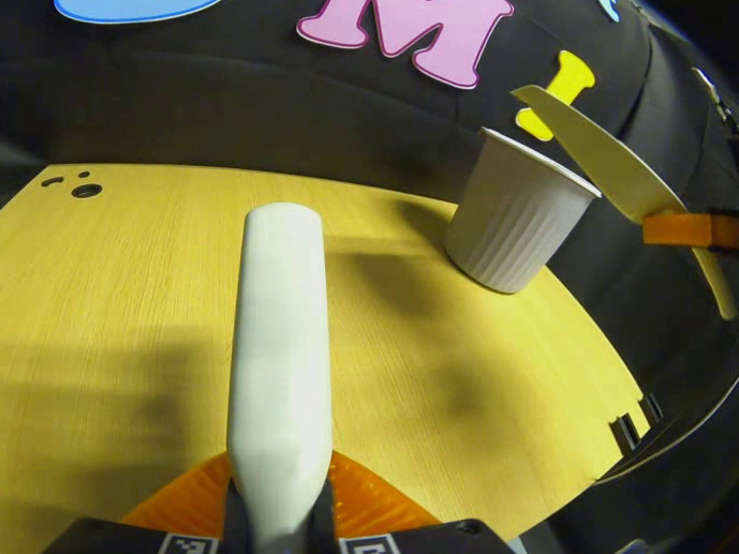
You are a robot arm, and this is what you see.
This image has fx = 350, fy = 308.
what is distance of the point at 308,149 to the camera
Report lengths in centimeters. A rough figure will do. Relative to the camera, the point at 308,149 sits at a depth of 62 cm.
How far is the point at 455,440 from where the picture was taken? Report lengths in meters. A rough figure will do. From where the picture was taken, the point at 455,440 is about 0.29 m away.
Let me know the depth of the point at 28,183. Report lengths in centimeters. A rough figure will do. The point at 28,183 lies at roughly 40 cm from the camera.
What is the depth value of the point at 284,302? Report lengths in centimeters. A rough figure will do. The distance from the camera to the point at 284,302 is 12 cm.
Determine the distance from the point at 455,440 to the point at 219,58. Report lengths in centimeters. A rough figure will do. Between the point at 455,440 and the point at 219,58, the distance is 66 cm.
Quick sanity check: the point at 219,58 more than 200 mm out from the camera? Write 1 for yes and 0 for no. 1
